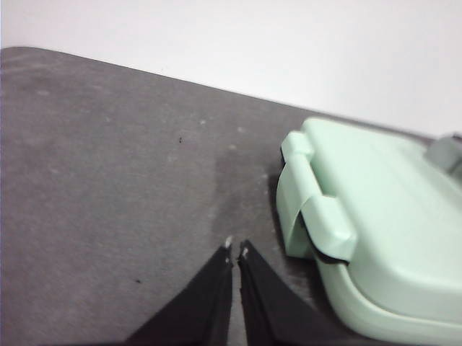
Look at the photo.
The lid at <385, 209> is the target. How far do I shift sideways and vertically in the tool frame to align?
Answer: 0.116 m to the right, 0.046 m down.
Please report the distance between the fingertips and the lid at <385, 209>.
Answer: About 0.178 m.
